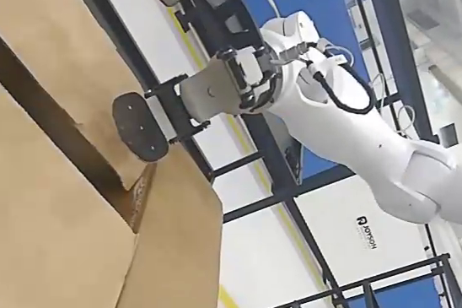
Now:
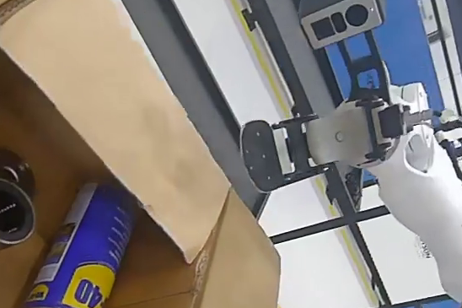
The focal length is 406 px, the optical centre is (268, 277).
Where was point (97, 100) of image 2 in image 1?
[20, 14]
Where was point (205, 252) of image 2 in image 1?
[142, 181]
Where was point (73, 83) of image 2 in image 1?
out of view
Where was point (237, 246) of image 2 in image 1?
[174, 180]
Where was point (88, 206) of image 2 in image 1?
hidden
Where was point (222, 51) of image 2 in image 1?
[159, 53]
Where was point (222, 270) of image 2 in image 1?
[160, 197]
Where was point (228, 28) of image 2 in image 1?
[164, 32]
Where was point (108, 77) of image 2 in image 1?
out of view
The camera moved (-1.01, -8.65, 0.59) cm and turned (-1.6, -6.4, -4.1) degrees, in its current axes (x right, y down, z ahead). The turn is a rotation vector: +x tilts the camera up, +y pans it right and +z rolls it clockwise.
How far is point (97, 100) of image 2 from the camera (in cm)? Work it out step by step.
Same point in image 1: (20, 14)
Lens distortion: too large to triangulate
Estimated depth ~ 30.2 cm
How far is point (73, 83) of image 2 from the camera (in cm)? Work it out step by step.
Same point in image 1: out of view, so can't triangulate
Estimated depth ~ 28.4 cm
